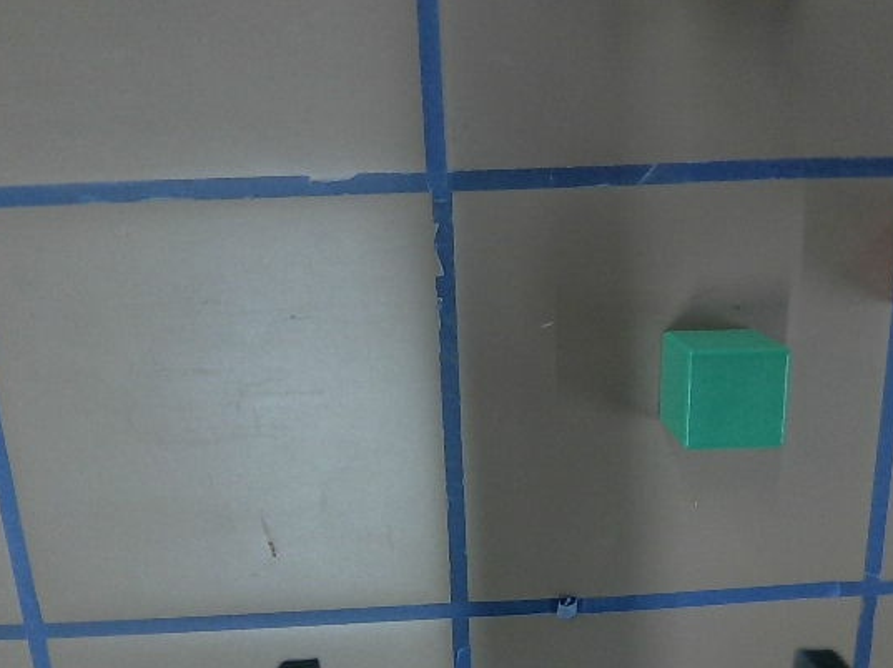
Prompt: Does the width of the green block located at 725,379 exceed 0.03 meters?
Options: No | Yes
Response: Yes

